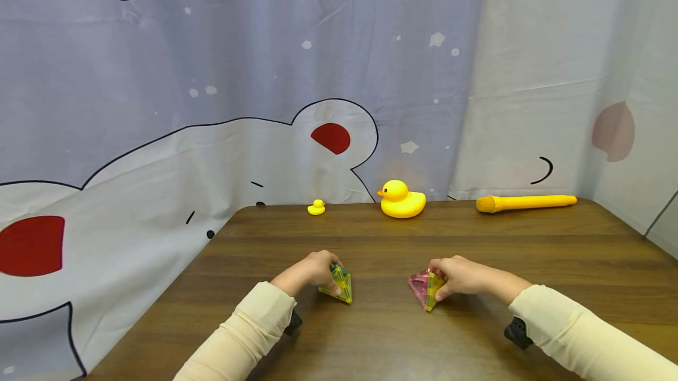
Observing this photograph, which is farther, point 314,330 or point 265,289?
point 314,330

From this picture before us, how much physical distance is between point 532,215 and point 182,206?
35.21 inches

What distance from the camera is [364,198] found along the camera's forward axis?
2.608 feet

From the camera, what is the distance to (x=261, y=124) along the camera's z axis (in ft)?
2.284

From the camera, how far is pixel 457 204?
0.734 metres

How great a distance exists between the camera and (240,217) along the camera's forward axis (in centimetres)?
80.4

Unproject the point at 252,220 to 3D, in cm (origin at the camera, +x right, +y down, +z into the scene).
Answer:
(-26.8, 9.6, 77.4)

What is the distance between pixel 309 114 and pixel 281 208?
35.3 centimetres

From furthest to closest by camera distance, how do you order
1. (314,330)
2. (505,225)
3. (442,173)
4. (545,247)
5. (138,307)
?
1. (442,173)
2. (505,225)
3. (545,247)
4. (138,307)
5. (314,330)

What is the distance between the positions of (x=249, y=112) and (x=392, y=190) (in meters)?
0.433

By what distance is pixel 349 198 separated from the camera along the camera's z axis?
0.800 metres

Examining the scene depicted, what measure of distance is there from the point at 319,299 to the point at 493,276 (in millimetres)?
302

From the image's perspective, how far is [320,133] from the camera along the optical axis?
27.41 inches

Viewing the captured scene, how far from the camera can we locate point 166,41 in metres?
0.568

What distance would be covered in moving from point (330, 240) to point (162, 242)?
0.395 m

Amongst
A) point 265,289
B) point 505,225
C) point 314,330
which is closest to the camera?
point 265,289

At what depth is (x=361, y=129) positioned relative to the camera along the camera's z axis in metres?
0.675

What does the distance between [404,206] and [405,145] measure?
0.176 metres

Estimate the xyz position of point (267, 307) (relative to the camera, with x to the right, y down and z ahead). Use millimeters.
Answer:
(-100, 171, 346)

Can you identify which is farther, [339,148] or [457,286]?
[339,148]

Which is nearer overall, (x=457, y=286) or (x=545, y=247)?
(x=457, y=286)

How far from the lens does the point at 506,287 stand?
1.152ft

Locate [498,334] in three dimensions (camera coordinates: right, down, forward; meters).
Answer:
(0.237, 0.241, 0.395)
